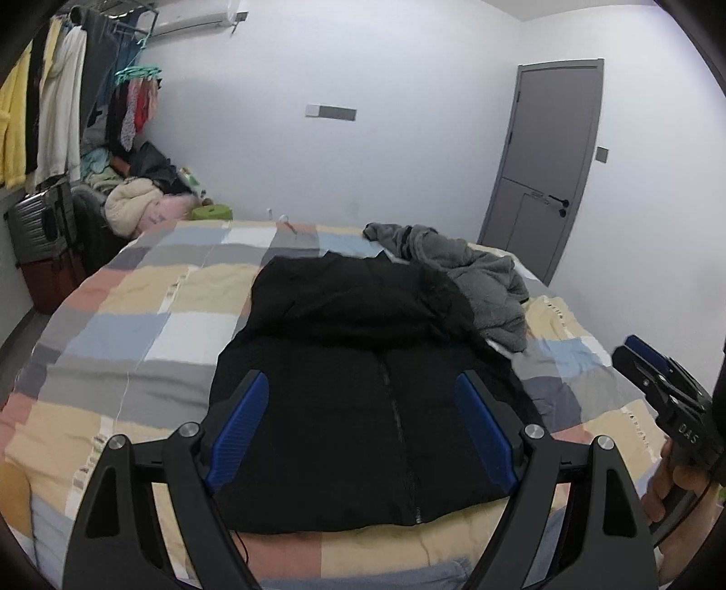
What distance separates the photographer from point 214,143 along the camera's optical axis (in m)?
1.541

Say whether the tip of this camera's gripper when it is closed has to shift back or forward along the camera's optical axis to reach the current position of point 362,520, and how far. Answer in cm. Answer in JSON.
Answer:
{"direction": "forward", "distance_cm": 10.7}

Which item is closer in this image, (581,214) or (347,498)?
(347,498)

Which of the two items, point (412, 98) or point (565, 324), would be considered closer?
point (565, 324)

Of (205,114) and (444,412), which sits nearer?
(444,412)

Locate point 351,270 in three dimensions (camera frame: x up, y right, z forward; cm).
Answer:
(5.7, -1.7, 54.9)

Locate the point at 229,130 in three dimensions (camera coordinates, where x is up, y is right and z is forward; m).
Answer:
(1.173, -0.905, 1.513)

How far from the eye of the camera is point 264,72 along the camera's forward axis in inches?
52.35

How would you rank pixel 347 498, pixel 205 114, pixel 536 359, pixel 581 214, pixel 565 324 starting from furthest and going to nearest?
pixel 205 114 > pixel 581 214 > pixel 565 324 > pixel 536 359 > pixel 347 498

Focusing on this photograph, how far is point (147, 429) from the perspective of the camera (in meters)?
0.313

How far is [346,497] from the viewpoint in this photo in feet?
0.847

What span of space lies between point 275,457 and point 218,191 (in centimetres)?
198.7

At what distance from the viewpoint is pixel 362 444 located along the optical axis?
0.324 metres

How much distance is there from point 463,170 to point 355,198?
2.907 feet

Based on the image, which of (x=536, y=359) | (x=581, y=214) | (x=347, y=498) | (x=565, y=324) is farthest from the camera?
(x=581, y=214)

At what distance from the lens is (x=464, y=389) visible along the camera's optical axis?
0.100 meters

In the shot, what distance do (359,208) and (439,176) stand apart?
67.4cm

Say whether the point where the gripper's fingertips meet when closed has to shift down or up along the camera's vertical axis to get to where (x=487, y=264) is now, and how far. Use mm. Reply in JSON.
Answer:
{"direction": "up", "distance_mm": 145}

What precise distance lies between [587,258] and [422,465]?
152.8 cm

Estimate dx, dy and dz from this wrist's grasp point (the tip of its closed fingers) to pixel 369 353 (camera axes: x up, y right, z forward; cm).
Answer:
(-6.3, 1.7, 37.2)

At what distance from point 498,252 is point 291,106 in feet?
5.193

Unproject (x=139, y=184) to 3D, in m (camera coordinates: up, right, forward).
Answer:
(0.733, -1.401, 1.246)

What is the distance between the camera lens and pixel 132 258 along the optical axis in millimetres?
714

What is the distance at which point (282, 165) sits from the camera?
1.741 m

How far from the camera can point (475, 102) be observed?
1608 mm

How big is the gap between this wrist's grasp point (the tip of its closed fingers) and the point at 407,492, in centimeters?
24.7

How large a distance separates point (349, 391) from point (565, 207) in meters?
1.712
